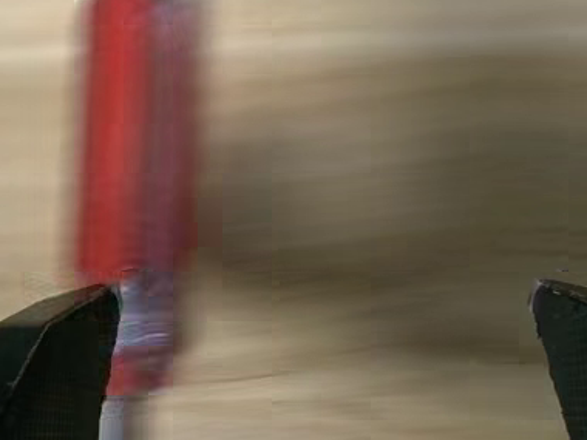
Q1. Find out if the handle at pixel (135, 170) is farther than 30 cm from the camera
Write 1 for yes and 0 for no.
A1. 0

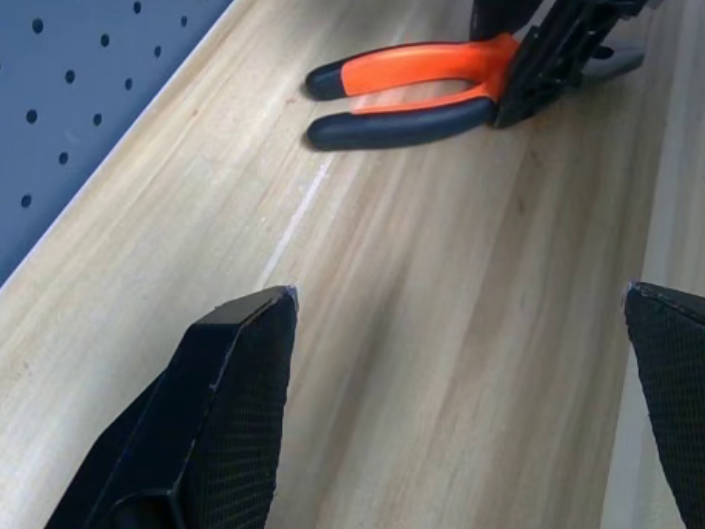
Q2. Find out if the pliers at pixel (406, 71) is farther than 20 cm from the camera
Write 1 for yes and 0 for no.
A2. 1

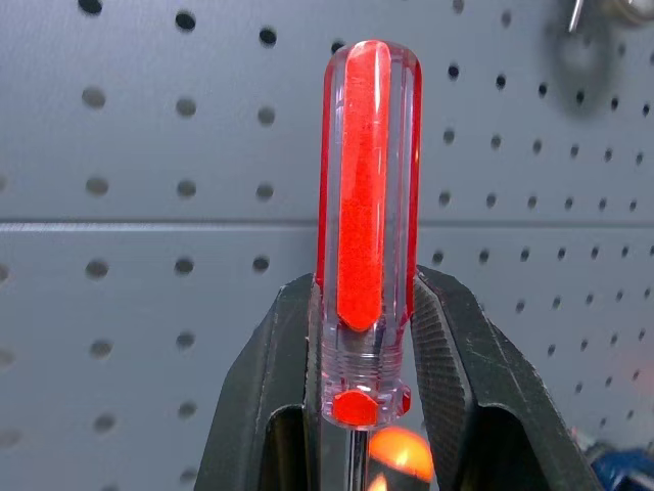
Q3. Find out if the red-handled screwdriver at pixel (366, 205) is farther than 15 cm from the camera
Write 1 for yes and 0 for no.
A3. 0

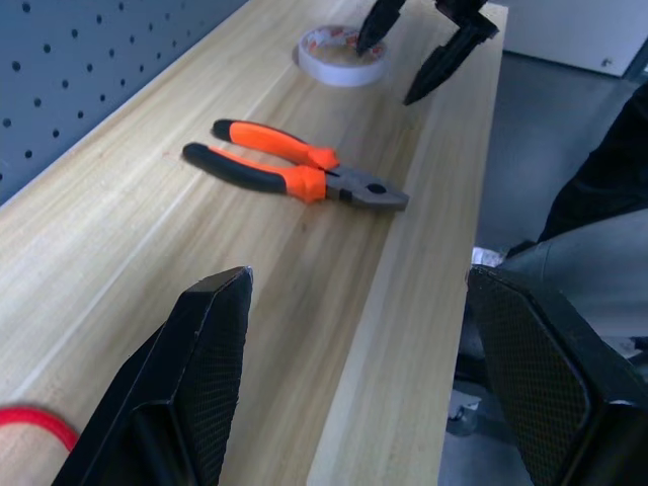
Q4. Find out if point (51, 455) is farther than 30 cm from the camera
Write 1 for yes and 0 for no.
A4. 0

